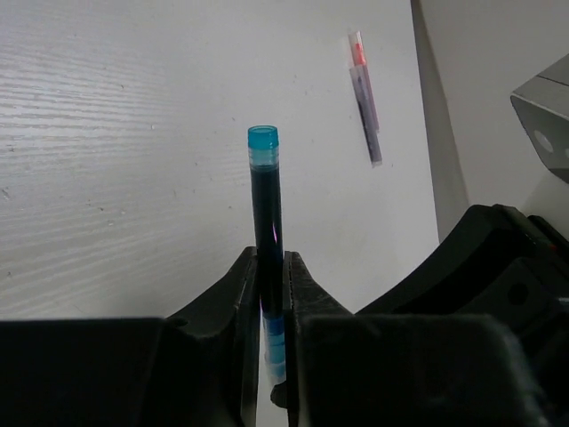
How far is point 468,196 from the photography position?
0.668 metres

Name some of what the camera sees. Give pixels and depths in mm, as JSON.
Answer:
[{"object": "slim blue plastic pen", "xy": [266, 205], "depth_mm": 117}, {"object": "slim pink pen", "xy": [364, 107], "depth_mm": 407}, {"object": "white table", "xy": [116, 160], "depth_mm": 183}]

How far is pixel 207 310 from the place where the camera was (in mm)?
82

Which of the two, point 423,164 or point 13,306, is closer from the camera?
point 13,306

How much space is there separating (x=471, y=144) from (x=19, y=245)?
69.4cm

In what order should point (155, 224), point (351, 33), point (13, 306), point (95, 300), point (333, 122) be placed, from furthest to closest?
1. point (351, 33)
2. point (333, 122)
3. point (155, 224)
4. point (95, 300)
5. point (13, 306)

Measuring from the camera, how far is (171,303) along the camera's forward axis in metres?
0.205

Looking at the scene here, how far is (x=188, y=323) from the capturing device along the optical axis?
7.2cm

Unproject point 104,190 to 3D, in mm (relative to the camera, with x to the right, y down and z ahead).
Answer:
(-94, -14, 178)

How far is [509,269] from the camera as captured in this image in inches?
4.66

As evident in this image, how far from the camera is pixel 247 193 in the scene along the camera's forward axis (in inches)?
10.20

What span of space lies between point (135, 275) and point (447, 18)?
68.6cm

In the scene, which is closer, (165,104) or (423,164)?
(165,104)

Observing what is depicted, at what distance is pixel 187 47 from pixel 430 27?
22.73 inches

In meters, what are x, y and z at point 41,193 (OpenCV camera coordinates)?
(-0.112, -0.011, 0.157)

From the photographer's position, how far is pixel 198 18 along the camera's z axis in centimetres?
23.0

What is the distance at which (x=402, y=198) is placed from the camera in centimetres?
50.3

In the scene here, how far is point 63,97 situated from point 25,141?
2.8cm
